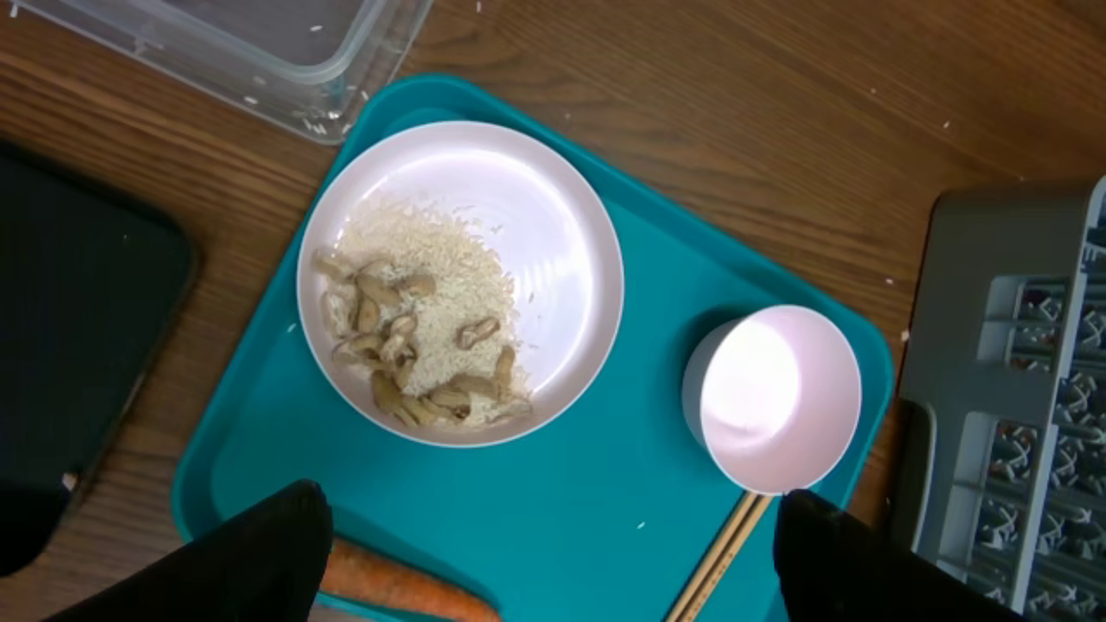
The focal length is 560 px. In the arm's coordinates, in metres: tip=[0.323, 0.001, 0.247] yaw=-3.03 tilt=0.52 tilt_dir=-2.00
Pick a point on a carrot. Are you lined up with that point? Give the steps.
Carrot: pixel (370, 579)
Spot straight below the gripper: (436, 362)
Error right in the image: about -0.035 m
Error up in the image: about -0.119 m
Image right, in the arm's axes = (cos(yaw), sin(yaw)) = (cos(-3.03), sin(-3.03)) = (-0.994, -0.111)
Image up, in the arm's axes = (-sin(yaw), cos(yaw)) = (0.111, -0.994)
Move = error right * image right + error up * image up = -0.035 * (-0.994, -0.111) + (-0.119) * (0.111, -0.994) = (0.022, 0.122) m
New position = tip + move = (0.323, 0.001) + (0.022, 0.122) = (0.345, 0.123) m
Distance to move = sqrt(0.022^2 + 0.122^2) = 0.124 m
Lined up (within 0.02 m)? 0.124 >= 0.02, so no
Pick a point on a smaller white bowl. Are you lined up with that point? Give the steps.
Smaller white bowl: pixel (773, 370)
Spot straight below the gripper: (436, 362)
Error right in the image: about 0.233 m
Error up in the image: about -0.011 m
Image right, in the arm's axes = (cos(yaw), sin(yaw)) = (cos(-3.03), sin(-3.03)) = (-0.994, -0.111)
Image up, in the arm's axes = (-sin(yaw), cos(yaw)) = (0.111, -0.994)
Move = error right * image right + error up * image up = 0.233 * (-0.994, -0.111) + (-0.011) * (0.111, -0.994) = (-0.233, -0.015) m
New position = tip + move = (0.323, 0.001) + (-0.233, -0.015) = (0.090, -0.014) m
Distance to move = sqrt((-0.233)^2 + (-0.015)^2) = 0.233 m
Lined up (within 0.02 m)? 0.233 >= 0.02, so no
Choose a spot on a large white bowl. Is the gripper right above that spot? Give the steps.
Large white bowl: pixel (474, 166)
Spot straight below the gripper: (436, 362)
Error right in the image: about 0.021 m
Error up in the image: about 0.114 m
Image right, in the arm's axes = (cos(yaw), sin(yaw)) = (cos(-3.03), sin(-3.03)) = (-0.994, -0.111)
Image up, in the arm's axes = (-sin(yaw), cos(yaw)) = (0.111, -0.994)
Move = error right * image right + error up * image up = 0.021 * (-0.994, -0.111) + 0.114 * (0.111, -0.994) = (-0.008, -0.116) m
New position = tip + move = (0.323, 0.001) + (-0.008, -0.116) = (0.315, -0.115) m
Distance to move = sqrt((-0.008)^2 + (-0.116)^2) = 0.116 m
Lined up (within 0.02 m)? 0.116 >= 0.02, so no
